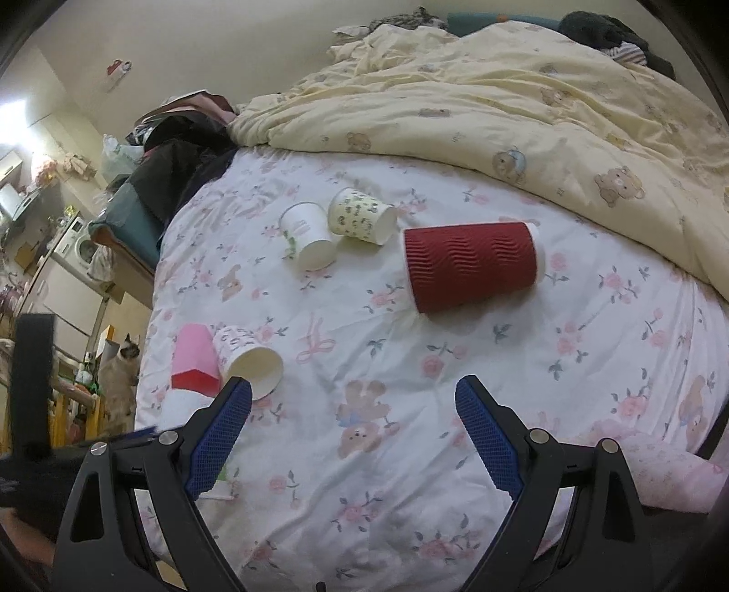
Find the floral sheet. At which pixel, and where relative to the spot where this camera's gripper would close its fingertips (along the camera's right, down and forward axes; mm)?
(410, 456), offset (47, 93, 80)

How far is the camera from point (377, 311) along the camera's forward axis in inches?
12.15

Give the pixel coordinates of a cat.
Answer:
[119,369]

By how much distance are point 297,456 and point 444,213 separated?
332 mm

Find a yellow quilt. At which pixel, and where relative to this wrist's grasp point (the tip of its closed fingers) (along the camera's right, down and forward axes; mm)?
[524,105], offset (304, -388, 206)

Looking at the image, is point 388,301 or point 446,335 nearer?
point 446,335

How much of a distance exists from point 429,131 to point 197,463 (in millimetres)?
459

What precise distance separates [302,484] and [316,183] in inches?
19.36

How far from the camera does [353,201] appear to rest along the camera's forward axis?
13.37 inches

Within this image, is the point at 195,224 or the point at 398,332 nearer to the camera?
the point at 398,332

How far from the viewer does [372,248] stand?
364mm

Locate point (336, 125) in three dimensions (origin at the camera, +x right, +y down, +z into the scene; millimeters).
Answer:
(-34, -357, 483)

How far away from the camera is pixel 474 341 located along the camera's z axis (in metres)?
0.246

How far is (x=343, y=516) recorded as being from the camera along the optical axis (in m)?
0.192

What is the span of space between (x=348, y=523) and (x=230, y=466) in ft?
0.491

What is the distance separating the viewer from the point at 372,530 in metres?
0.177

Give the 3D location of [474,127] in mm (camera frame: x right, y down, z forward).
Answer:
(175, -253, 318)

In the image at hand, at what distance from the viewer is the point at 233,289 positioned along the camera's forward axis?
1.376 ft

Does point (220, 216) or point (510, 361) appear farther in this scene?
point (220, 216)

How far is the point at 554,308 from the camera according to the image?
0.220 m
